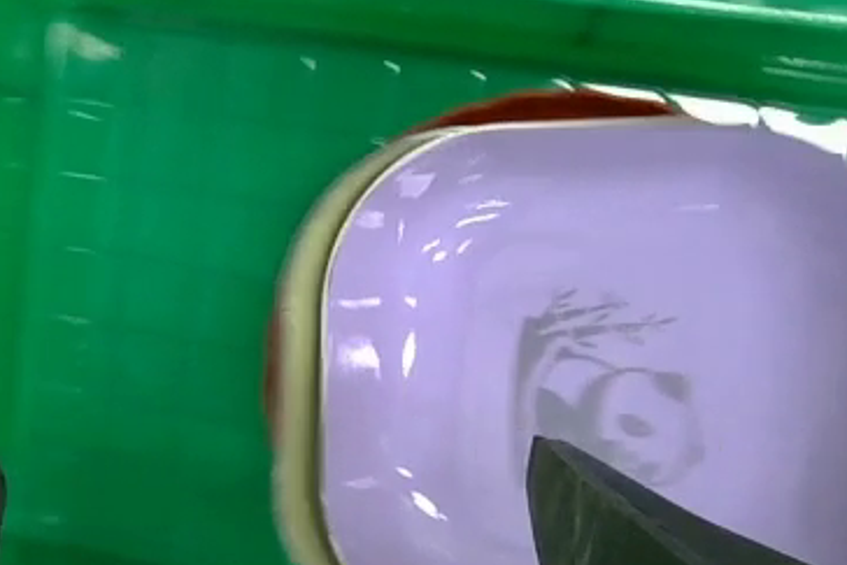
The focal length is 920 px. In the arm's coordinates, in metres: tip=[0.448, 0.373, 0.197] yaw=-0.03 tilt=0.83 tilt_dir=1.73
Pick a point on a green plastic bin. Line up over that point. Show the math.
Green plastic bin: at (147, 84)
Where the gripper would land: (355, 390)
Gap right in the picture ≈ -0.074 m
Gap up in the picture ≈ 0.097 m
Picture right, in the arm's axes = (cos(yaw), sin(yaw)) = (cos(-0.03), sin(-0.03)) = (1.000, -0.030)
Picture up, in the arm's axes = (-sin(yaw), cos(yaw)) = (0.030, 1.000)
Move = gap right × picture right + gap up × picture up = -0.074 × (1.000, -0.030) + 0.097 × (0.030, 1.000) = (-0.071, 0.099) m
New position = tip + move = (0.448, 0.373) + (-0.071, 0.099) = (0.377, 0.472) m
Length of the move = √((-0.071)² + 0.099²) = 0.122 m
Lined up to begin with (within 0.02 m)? 0.122 ≥ 0.02, so no
